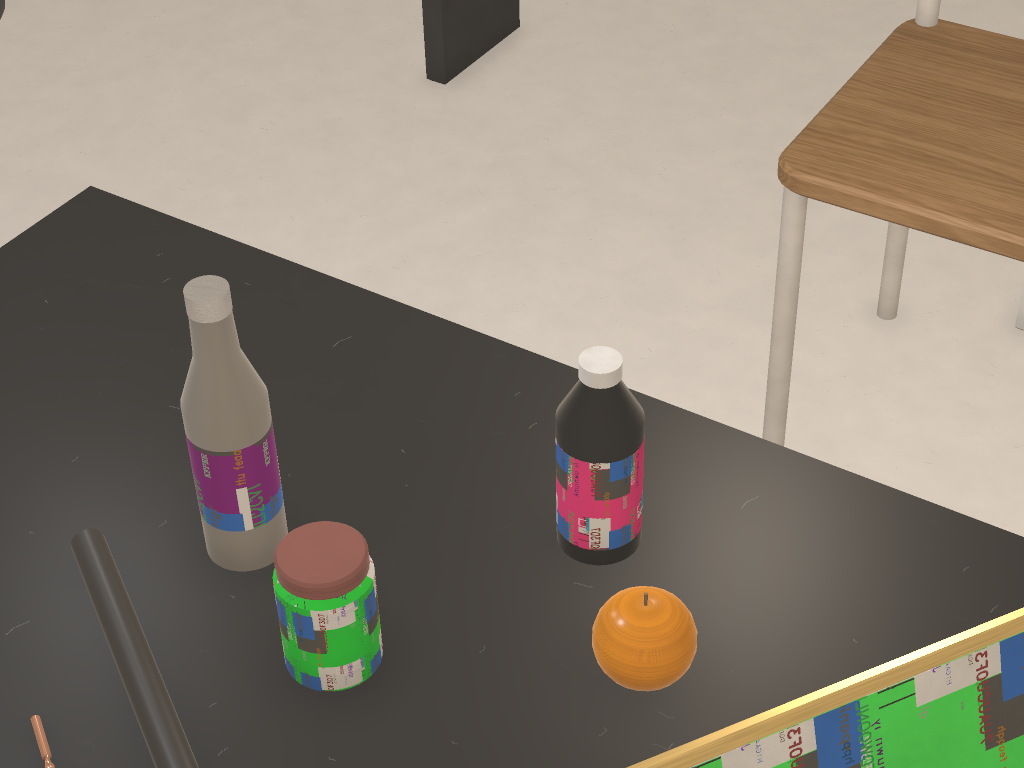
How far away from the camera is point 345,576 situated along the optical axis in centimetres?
114.5

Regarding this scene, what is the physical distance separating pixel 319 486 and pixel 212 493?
12.9 cm

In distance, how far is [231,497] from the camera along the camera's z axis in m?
1.250

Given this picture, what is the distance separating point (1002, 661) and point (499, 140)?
6.794 feet

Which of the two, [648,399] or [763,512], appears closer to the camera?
[763,512]

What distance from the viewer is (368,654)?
119.5 centimetres

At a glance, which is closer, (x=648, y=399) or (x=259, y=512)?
(x=259, y=512)

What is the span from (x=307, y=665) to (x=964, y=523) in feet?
1.613

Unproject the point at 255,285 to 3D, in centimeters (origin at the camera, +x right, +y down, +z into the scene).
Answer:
(-22.4, -8.6, 156.7)

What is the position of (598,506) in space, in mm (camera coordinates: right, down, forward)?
(60, 86, 1256)

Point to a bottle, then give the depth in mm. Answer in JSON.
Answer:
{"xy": [229, 436], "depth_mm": 1216}

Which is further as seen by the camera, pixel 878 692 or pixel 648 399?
pixel 648 399

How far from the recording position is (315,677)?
1.192 meters

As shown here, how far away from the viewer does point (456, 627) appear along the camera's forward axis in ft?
4.099

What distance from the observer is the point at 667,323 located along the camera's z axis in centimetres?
253.9

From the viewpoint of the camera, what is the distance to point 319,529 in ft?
3.869

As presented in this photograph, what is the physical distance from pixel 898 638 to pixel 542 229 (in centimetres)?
156.6

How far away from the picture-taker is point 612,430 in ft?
3.999
